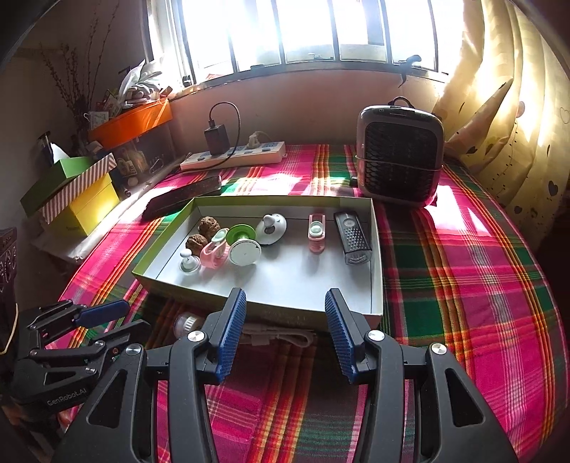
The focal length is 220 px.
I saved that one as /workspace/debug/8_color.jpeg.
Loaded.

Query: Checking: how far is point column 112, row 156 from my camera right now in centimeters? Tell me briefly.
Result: Its depth is about 36.7 cm.
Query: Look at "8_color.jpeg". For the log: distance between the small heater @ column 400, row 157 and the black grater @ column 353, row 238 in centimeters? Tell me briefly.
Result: Estimated: 12.5 cm.
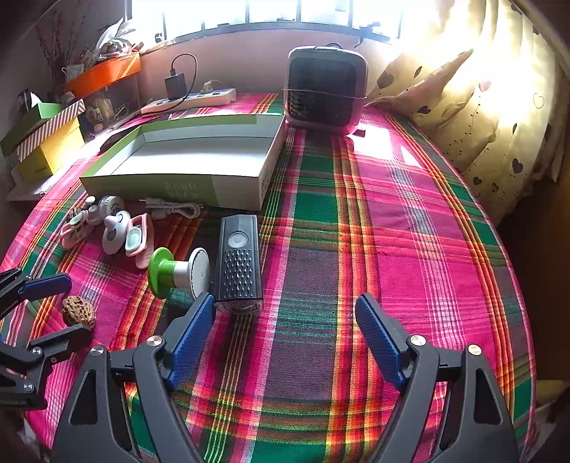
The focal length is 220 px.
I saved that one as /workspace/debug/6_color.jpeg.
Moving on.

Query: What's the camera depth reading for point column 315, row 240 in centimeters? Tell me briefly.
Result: Maybe 16.4 cm.
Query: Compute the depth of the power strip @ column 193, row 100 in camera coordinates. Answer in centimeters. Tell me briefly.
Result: Roughly 40.3 cm.
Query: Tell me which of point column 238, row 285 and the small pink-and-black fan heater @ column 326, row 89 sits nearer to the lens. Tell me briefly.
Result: It looks like point column 238, row 285 is nearer.
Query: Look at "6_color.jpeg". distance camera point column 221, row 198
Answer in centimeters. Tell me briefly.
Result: Close to 17.6 cm.
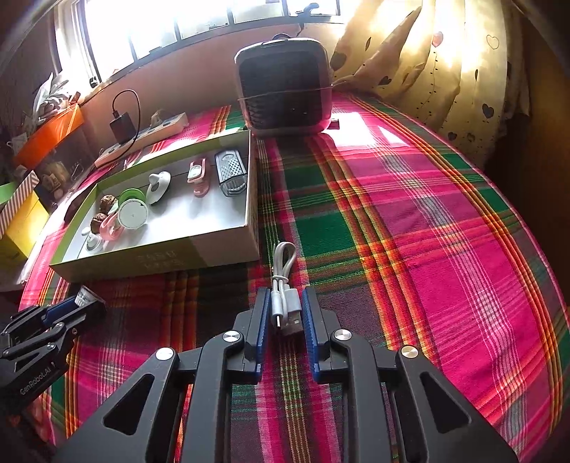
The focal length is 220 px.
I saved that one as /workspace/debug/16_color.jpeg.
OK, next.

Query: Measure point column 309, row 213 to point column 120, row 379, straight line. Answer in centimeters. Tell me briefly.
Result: Roughly 19.6 cm.
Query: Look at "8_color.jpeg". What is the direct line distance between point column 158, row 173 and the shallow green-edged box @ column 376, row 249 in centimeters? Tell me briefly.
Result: They're about 60.3 cm apart.
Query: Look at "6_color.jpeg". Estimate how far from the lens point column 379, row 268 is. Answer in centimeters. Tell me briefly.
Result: Roughly 14.8 cm from the viewpoint.
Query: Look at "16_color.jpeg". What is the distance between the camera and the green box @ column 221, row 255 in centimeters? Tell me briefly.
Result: It's about 14.0 cm away.
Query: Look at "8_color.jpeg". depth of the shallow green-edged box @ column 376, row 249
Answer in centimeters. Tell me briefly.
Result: That's 18.8 cm.
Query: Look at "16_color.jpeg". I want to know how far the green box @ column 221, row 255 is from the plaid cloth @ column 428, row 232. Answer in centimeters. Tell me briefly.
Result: Roughly 15.5 cm in a straight line.
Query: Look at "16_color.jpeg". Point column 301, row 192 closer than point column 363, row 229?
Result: No
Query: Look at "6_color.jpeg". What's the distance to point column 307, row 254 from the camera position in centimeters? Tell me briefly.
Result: 15.7 cm or so.
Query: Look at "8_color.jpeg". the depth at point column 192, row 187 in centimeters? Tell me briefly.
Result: I'd say 38.4 cm.
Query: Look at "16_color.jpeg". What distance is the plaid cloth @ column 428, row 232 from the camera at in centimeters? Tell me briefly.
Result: Its depth is about 14.5 cm.
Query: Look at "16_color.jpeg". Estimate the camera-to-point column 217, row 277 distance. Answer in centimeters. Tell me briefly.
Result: The depth is 14.6 cm.
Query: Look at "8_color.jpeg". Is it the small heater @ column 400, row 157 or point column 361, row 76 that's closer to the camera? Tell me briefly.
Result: I'd say the small heater @ column 400, row 157.
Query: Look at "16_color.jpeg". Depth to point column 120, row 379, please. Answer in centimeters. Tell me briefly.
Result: Maybe 9.9 cm.
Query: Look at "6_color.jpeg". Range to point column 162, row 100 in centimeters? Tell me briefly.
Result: Maybe 43.6 cm.
